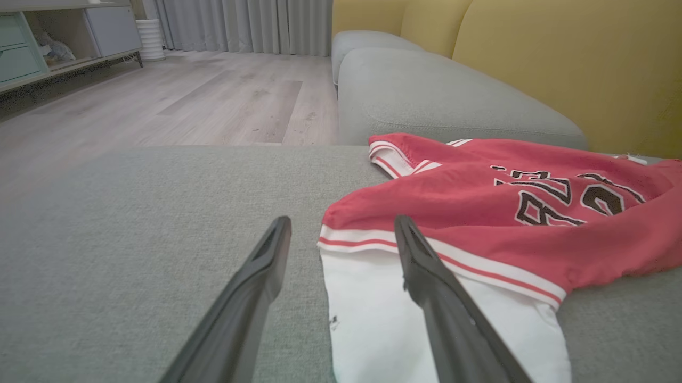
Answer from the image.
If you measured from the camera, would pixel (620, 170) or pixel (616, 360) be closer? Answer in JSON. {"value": "pixel (616, 360)"}
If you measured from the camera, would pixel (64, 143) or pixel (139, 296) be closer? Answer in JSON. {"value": "pixel (139, 296)"}
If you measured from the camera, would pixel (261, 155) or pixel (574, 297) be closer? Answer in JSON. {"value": "pixel (574, 297)"}
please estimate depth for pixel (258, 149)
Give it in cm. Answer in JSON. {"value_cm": 34.0}
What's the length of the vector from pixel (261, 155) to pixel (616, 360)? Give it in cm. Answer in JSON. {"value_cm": 35.0}
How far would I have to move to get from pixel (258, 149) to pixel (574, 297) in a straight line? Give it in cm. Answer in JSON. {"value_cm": 34.1}
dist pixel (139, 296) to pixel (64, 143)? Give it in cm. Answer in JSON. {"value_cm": 147.3}
